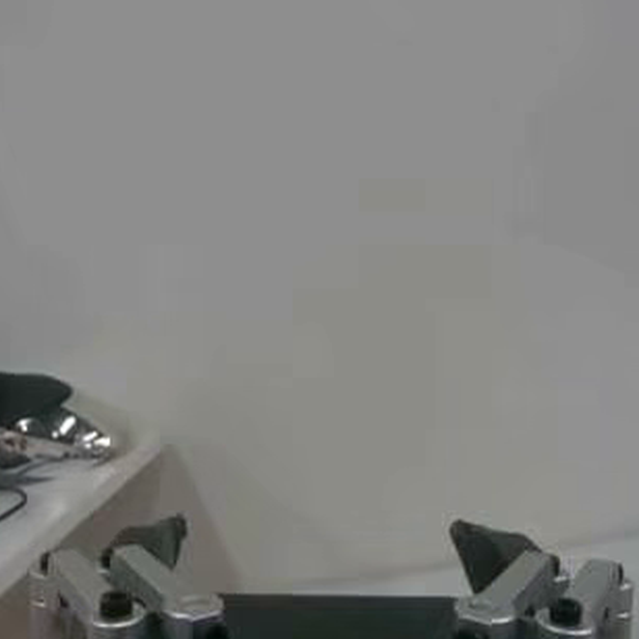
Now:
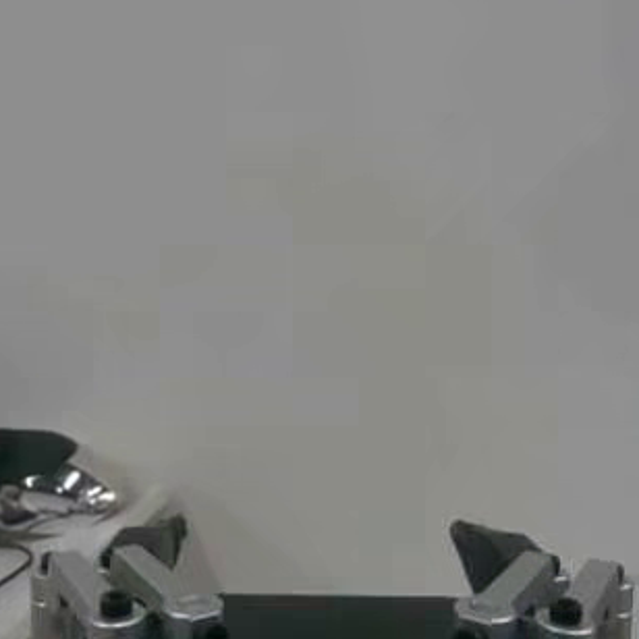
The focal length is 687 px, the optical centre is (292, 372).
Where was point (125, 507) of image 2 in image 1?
[121, 452]
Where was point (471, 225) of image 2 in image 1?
[479, 168]
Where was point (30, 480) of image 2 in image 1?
[24, 423]
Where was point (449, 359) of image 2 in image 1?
[452, 307]
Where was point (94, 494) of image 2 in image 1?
[90, 439]
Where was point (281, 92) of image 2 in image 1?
[285, 26]
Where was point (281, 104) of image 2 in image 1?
[284, 39]
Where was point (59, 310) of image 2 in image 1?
[53, 252]
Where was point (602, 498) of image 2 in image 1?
[603, 450]
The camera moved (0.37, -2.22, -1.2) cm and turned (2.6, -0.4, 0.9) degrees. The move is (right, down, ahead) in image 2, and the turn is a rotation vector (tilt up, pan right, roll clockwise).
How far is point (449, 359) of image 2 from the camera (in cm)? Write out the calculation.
In image 1: (452, 307)
Lens distortion: small
With the camera's turn undone = (452, 307) rotated by (-2.6, 0.4, -0.9) degrees = (456, 336)
Shift in y = 336 − 359 = -23 px
Pixels from centre = 336 − 372 = -36 px
Depth = (focal length × move down − pixels from centre × move ahead) ÷ shift = (687 × (-2.22) − (-36) × (-1.2)) ÷ (-23) = (-1525.14 − 43.2) ÷ (-23) = -1568.34 ÷ (-23) = 68.2 cm
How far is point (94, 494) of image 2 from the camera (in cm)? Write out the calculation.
In image 1: (90, 439)
Lens distortion: small
With the camera's turn undone = (90, 439) rotated by (-2.6, 0.4, -0.9) degrees = (95, 474)
Shift in y = 474 − 494 = -20 px
Pixels from centre = 474 − 372 = 102 px
Depth = (focal length × move down − pixels from centre × move ahead) ÷ shift = (687 × (-2.22) − 102 × (-1.2)) ÷ (-20) = (-1525.14 − (-122.4)) ÷ (-20) = -1402.74 ÷ (-20) = 70.1 cm
